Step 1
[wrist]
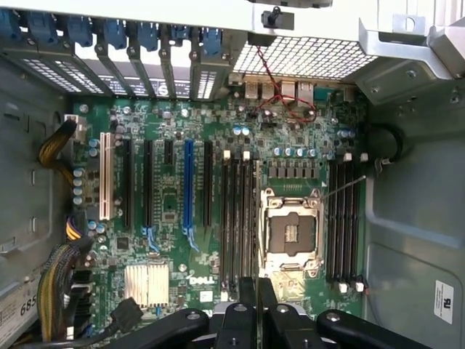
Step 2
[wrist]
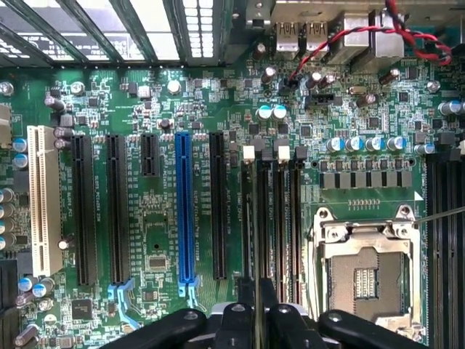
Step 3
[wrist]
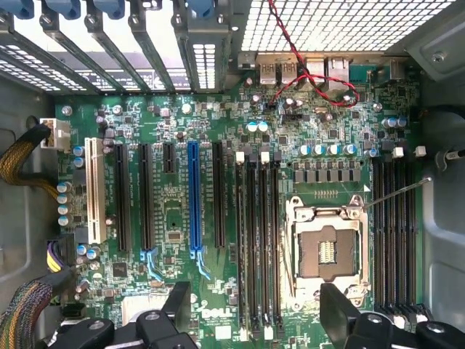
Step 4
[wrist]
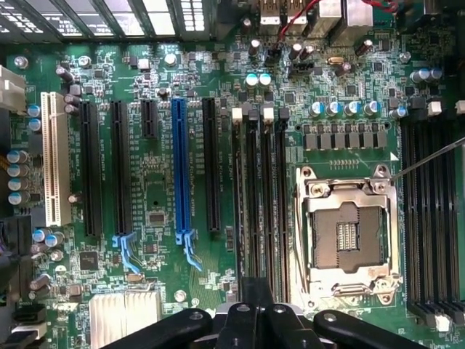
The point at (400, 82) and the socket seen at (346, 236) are 12.0 cm apart.
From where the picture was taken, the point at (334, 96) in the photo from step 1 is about 32.4 cm away.
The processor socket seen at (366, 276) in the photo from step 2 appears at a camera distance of 18.6 cm.
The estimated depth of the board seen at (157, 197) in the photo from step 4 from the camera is 19.9 cm.
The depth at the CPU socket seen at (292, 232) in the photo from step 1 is 32.2 cm.
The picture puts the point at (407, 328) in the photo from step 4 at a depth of 20.8 cm.
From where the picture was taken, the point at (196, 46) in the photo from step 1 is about 19.3 cm away.
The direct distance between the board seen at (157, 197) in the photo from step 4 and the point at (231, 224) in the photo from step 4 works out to 5.4 cm.
